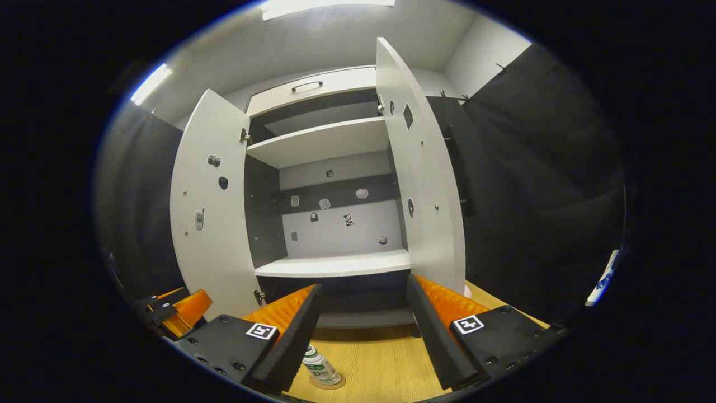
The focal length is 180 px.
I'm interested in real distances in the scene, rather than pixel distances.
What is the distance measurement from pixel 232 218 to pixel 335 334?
0.684 m

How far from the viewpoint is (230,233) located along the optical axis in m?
0.387

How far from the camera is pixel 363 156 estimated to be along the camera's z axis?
2.412 feet

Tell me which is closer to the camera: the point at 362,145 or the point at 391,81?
the point at 391,81

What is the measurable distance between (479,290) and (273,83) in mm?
2727

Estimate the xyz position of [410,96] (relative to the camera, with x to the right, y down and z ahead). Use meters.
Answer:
(0.081, -0.197, 0.225)

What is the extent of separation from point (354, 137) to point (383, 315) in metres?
0.749

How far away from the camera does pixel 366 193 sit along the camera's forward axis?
0.733 m

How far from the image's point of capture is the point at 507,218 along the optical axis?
76.6cm

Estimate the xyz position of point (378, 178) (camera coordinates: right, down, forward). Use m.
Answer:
(0.083, -0.131, 0.731)

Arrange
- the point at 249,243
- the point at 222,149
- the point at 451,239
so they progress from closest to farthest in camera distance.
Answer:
the point at 451,239, the point at 222,149, the point at 249,243

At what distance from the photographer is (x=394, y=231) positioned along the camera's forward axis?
72.2cm

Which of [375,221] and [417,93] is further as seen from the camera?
[375,221]

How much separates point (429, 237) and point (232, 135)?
1.956 feet

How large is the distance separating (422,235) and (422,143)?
0.191 meters

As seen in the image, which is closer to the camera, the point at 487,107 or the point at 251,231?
the point at 251,231

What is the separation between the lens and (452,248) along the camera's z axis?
19.4 centimetres

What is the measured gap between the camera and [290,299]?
0.357 ft

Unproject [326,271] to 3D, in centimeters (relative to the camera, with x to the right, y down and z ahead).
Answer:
(-9.3, 21.0, 47.1)

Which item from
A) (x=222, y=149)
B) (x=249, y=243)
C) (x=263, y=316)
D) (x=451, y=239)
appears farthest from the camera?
(x=249, y=243)

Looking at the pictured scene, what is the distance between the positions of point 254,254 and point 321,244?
0.304 m

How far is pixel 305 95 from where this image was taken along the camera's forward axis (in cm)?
47.7

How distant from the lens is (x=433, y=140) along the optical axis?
20.0 centimetres
